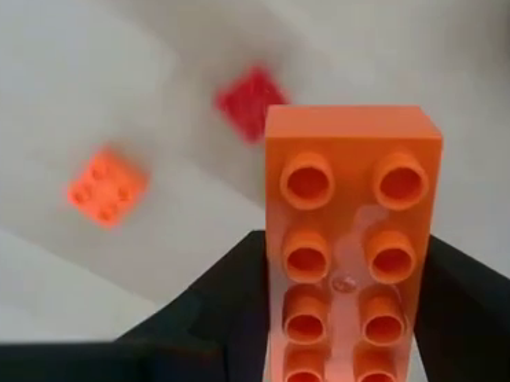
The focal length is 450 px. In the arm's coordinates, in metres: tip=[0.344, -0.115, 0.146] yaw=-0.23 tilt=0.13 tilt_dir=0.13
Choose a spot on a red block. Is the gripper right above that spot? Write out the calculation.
Red block: at (246, 99)
Where the gripper would land: (329, 260)
Offset right in the image ≈ -0.014 m
Offset up in the image ≈ 0.022 m
Image right, in the arm's axes = (cos(yaw), sin(yaw)) = (cos(-0.23), sin(-0.23)) = (0.974, -0.228)
Image up, in the arm's axes = (-sin(yaw), cos(yaw)) = (0.228, 0.974)
Move = offset right × image right + offset up × image up = -0.014 × (0.974, -0.228) + 0.022 × (0.228, 0.974) = (-0.009, 0.025) m
Goal = tip + move = (0.344, -0.115) + (-0.009, 0.025) = (0.335, -0.090) m
Distance to move = √((-0.009)² + 0.025²) = 0.027 m
Lined up (within 0.02 m)? 0.027 ≥ 0.02, so no
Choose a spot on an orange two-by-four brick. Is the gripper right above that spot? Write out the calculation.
Orange two-by-four brick: at (352, 154)
Where the gripper would land: (329, 260)
Offset right in the image ≈ -0.001 m
Offset up in the image ≈ 0.032 m
Image right, in the arm's axes = (cos(yaw), sin(yaw)) = (cos(-0.23), sin(-0.23)) = (0.974, -0.228)
Image up, in the arm's axes = (-sin(yaw), cos(yaw)) = (0.228, 0.974)
Move = offset right × image right + offset up × image up = -0.001 × (0.974, -0.228) + 0.032 × (0.228, 0.974) = (0.006, 0.031) m
Goal = tip + move = (0.344, -0.115) + (0.006, 0.031) = (0.350, -0.084) m
Distance to move = √(0.006² + 0.031²) = 0.032 m
Lined up (within 0.02 m)? 0.032 ≥ 0.02, so no
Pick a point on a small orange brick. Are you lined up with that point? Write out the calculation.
Small orange brick: at (109, 188)
Where the gripper would land: (329, 260)
Offset right in the image ≈ -0.089 m
Offset up in the image ≈ -0.024 m, after correcting for the viewing angle (in raw pixels, the point is above the landing spot)
Image right, in the arm's axes = (cos(yaw), sin(yaw)) = (cos(-0.23), sin(-0.23)) = (0.974, -0.228)
Image up, in the arm's axes = (-sin(yaw), cos(yaw)) = (0.228, 0.974)
Move = offset right × image right + offset up × image up = -0.089 × (0.974, -0.228) + (-0.024) × (0.228, 0.974) = (-0.092, -0.003) m
Goal = tip + move = (0.344, -0.115) + (-0.092, -0.003) = (0.252, -0.118) m
Distance to move = √((-0.092)² + (-0.003)²) = 0.092 m
Lined up (within 0.02 m)? 0.092 ≥ 0.02, so no
